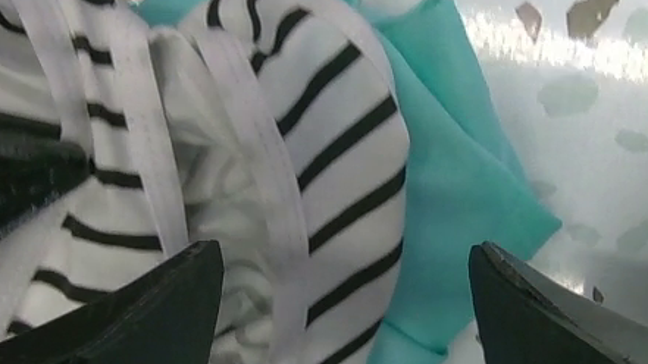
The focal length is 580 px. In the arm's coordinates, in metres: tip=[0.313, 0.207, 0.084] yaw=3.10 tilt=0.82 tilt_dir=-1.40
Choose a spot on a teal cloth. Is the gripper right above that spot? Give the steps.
Teal cloth: at (454, 194)
Going straight down, the gripper lands at: (357, 243)
Offset right in the picture ≈ 0.026 m
Offset up in the picture ≈ 0.014 m
Picture right, in the arm's axes = (cos(yaw), sin(yaw)) = (cos(3.10), sin(3.10)) = (-0.999, 0.042)
Picture up, in the arm's axes = (-sin(yaw), cos(yaw)) = (-0.042, -0.999)
Move = offset right × picture right + offset up × picture up = 0.026 × (-0.999, 0.042) + 0.014 × (-0.042, -0.999) = (-0.027, -0.013) m
Goal = tip + move = (0.313, 0.207) + (-0.027, -0.013) = (0.286, 0.194) m
Length of the move = √((-0.027)² + (-0.013)²) = 0.030 m
Lined up (within 0.02 m)? 0.030 ≥ 0.02, so no
